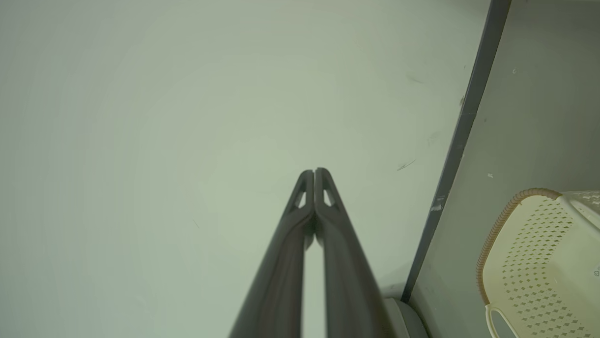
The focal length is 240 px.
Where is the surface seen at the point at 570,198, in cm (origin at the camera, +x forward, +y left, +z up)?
(27.8, -33.4, -3.6)

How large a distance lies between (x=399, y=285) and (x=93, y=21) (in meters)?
1.34

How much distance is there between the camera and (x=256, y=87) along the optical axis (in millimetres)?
497

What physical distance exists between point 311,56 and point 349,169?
31.2 centimetres

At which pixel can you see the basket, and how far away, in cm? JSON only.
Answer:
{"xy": [543, 267], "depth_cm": 43.1}

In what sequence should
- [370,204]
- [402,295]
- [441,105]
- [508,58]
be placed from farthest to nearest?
1. [402,295]
2. [370,204]
3. [441,105]
4. [508,58]

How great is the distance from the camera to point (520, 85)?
0.46 m

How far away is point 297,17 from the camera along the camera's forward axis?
0.43 meters

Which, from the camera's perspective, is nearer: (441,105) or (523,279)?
(523,279)

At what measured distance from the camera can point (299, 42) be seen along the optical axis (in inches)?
17.78

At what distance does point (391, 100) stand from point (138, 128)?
55.5cm

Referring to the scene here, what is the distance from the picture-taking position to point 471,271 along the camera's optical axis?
68.5 centimetres

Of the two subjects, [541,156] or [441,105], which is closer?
[541,156]

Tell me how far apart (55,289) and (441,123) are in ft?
4.40

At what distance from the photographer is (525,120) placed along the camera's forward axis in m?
0.46

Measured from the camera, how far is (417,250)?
0.95m

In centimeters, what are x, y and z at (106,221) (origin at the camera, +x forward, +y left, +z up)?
(65.2, 52.6, -14.2)

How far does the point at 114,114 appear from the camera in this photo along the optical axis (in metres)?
0.49
